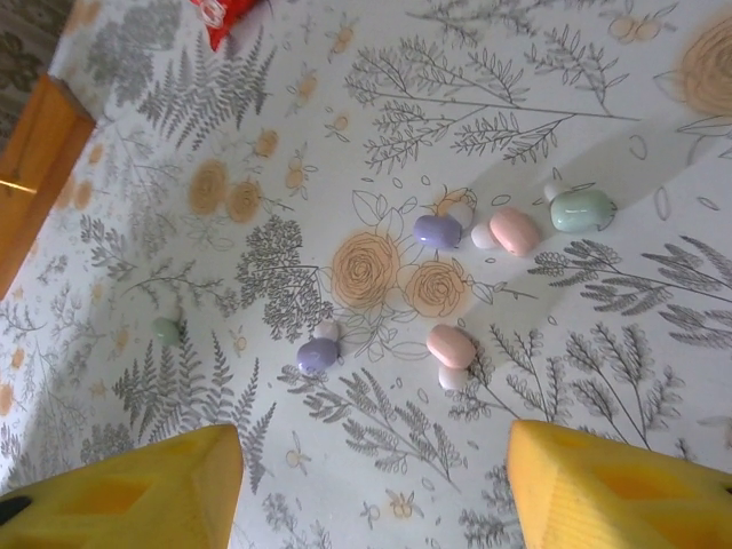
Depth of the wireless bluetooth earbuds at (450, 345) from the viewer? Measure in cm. Somewhere near 18.3 cm.
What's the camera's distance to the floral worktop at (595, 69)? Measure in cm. Roughly 18.7 cm.
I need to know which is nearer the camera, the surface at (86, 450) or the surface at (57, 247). The surface at (86, 450), I think.
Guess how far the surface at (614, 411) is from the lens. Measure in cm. 16.1 cm, roughly.
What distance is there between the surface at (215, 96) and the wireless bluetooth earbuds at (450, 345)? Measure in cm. That's roughly 25.8 cm.
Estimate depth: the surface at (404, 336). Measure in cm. Roughly 21.0 cm from the viewpoint.
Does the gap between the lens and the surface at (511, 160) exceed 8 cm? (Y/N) Y.
